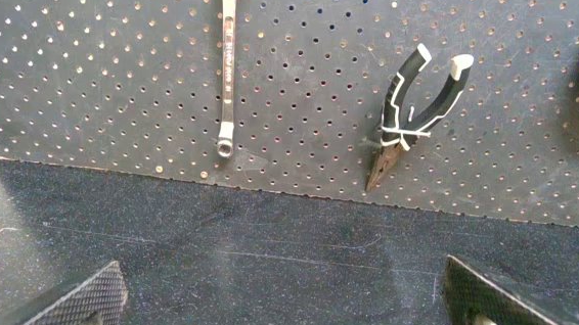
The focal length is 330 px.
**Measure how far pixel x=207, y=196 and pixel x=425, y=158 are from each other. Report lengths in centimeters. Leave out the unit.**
24.0

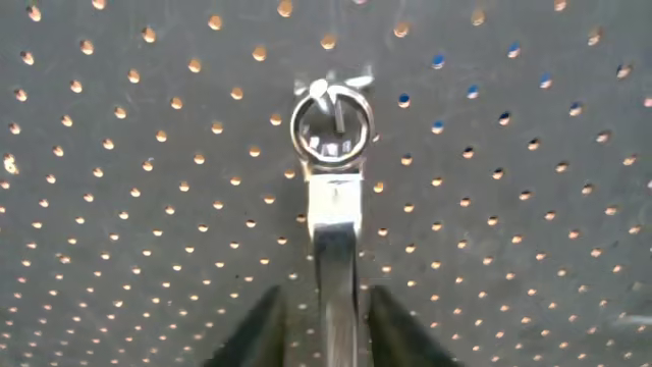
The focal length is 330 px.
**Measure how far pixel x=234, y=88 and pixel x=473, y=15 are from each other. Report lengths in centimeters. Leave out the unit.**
8.9

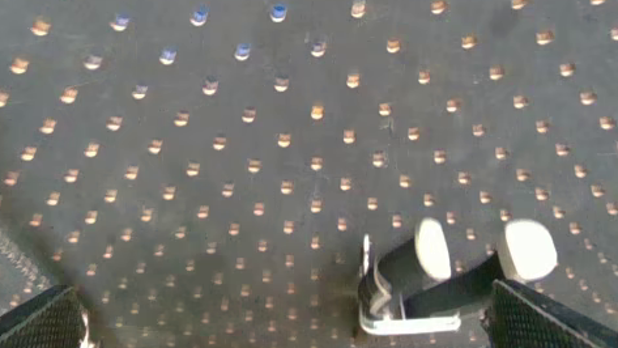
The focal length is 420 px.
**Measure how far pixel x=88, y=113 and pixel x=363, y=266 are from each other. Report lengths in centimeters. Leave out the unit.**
15.1

